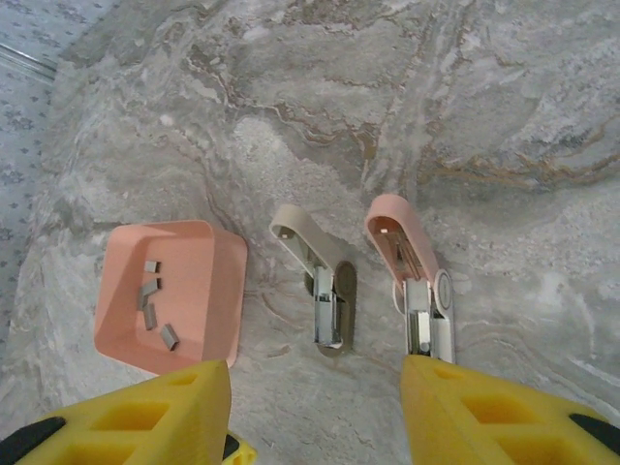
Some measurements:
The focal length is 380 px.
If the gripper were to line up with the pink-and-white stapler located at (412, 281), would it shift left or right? Right.
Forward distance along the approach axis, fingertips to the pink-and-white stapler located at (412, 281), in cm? 11.7 cm.
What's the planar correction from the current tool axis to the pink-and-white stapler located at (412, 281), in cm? Right by 5.8 cm; down by 4.7 cm.
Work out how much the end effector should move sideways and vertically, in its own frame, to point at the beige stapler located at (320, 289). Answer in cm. Right by 0.6 cm; down by 7.3 cm.
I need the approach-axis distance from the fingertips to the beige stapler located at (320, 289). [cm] 14.9 cm.
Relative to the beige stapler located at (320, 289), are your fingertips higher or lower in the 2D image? Lower.
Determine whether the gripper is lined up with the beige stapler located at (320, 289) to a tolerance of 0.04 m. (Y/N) N.
